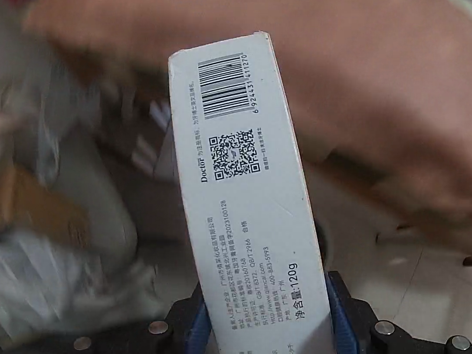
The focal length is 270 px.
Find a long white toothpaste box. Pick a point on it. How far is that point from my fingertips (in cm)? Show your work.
Where the fingertips would meet: at (269, 276), depth ≈ 13.1 cm
Long white toothpaste box: at (247, 208), depth ≈ 9.3 cm
Ahead = object depth − fingertip depth = 9.3 − 13.1 = -3.8 cm
Right of the fingertips ≈ -0.8 cm
Down from the fingertips ≈ -3.4 cm
Straight-line distance = √(ahead² + right² + down²) = √((-3.8)² + (-0.8)² + (-3.4)²) = 5.2 cm
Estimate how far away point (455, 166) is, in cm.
21.0
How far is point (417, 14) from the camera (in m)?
0.221
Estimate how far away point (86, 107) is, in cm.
49.6
